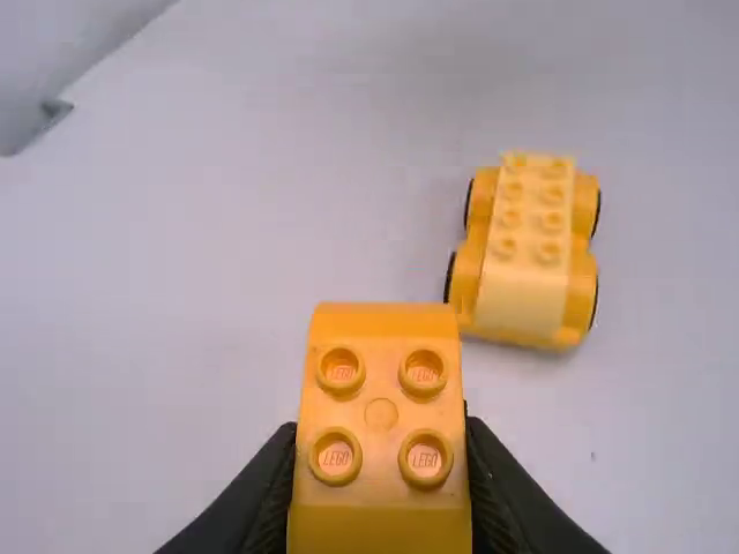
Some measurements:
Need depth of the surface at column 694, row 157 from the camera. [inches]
9.6 inches

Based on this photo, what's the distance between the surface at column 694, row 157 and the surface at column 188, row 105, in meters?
0.336 meters

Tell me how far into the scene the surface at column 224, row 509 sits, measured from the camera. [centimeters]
6.0 centimeters

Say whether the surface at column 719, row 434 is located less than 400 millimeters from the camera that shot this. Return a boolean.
true

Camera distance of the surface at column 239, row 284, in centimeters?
23.3 centimeters

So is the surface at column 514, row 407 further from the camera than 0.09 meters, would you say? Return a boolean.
true

